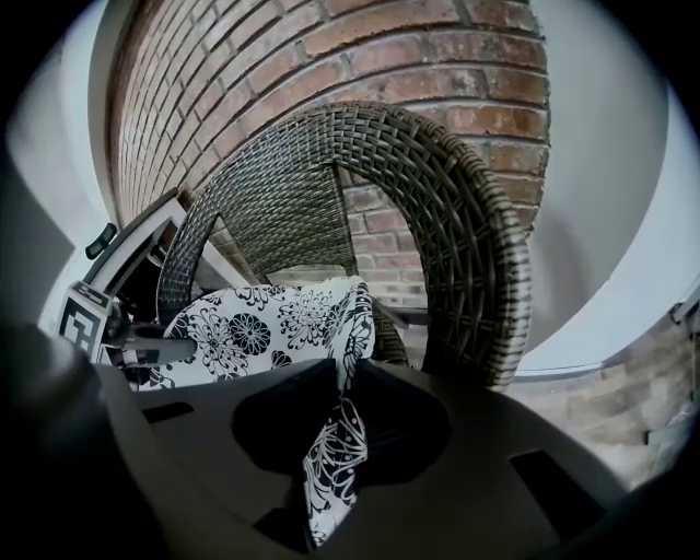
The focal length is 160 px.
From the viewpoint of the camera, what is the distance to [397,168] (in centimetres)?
12.1

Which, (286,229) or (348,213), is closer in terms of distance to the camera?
(286,229)

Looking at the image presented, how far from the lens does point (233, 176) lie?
26.1 centimetres

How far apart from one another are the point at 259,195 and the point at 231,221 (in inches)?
3.71

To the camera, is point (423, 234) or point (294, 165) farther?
point (294, 165)

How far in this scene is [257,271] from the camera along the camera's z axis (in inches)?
14.31

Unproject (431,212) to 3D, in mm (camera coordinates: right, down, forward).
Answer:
(57, -45, 103)

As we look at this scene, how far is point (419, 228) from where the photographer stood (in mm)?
120

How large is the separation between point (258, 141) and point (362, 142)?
8.83 inches

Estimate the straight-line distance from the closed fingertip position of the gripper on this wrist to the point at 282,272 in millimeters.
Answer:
579

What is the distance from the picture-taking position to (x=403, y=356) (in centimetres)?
21.0

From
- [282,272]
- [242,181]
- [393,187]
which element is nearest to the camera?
[393,187]

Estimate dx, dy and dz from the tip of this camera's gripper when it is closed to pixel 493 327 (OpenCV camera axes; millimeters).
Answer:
(72, -31, -48)

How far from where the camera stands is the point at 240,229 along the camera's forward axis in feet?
1.016

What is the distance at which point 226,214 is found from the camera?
29.3 centimetres

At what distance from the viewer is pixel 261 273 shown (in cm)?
36.7

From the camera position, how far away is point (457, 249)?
85mm

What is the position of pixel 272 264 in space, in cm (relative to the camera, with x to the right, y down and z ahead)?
(-17.3, -3.2, 35.7)

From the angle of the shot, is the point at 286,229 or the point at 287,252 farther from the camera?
the point at 287,252

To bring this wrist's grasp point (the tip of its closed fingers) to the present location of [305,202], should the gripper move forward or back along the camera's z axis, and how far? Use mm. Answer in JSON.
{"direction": "forward", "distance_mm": 148}

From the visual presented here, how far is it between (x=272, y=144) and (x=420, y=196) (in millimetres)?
271

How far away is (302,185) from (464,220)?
0.798 ft

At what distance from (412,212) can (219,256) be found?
0.787m

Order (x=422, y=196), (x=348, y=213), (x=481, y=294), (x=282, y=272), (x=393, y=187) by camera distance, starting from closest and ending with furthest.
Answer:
1. (x=481, y=294)
2. (x=422, y=196)
3. (x=393, y=187)
4. (x=348, y=213)
5. (x=282, y=272)

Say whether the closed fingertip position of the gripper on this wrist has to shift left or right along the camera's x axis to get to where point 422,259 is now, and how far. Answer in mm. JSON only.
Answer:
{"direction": "right", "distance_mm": 66}

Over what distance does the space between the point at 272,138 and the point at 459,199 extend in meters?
0.306

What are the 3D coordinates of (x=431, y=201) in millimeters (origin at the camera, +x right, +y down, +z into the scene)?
(57, -52, 100)
